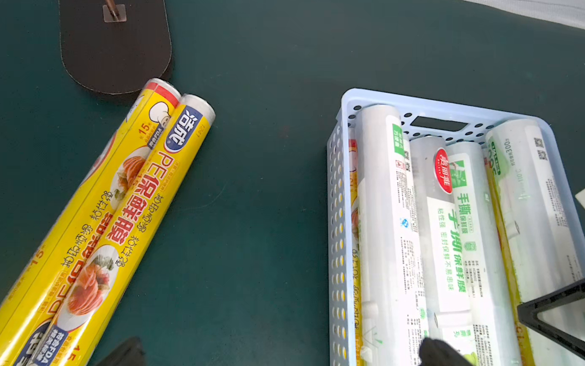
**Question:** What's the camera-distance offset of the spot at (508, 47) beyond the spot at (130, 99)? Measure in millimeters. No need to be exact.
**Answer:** 179 mm

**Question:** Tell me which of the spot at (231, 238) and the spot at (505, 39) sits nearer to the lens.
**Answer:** the spot at (231, 238)

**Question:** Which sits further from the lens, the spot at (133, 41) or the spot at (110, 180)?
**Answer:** the spot at (133, 41)

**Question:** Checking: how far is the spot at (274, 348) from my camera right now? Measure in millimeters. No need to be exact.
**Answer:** 279 mm

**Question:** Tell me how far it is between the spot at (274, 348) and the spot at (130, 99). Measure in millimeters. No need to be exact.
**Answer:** 302 mm

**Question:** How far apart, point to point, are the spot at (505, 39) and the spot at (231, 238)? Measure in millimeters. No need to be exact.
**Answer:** 561 mm

